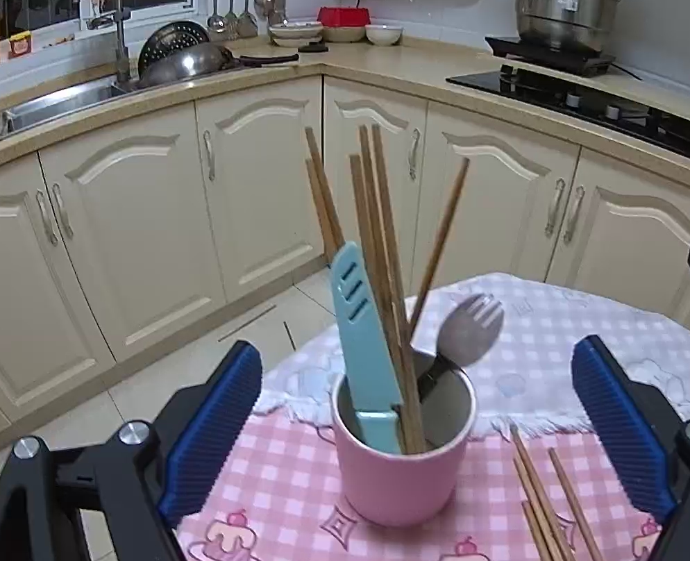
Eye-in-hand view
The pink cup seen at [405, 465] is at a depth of 0.202 meters.
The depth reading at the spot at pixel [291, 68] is 1.114 meters.
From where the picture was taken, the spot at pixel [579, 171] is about 0.766 meters away.
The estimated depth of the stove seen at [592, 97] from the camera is 0.770 meters.
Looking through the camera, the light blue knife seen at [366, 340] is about 0.240 meters away.
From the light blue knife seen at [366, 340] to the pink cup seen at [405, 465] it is 0.073 meters.
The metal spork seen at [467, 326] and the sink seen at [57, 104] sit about 1.268 meters from each other.
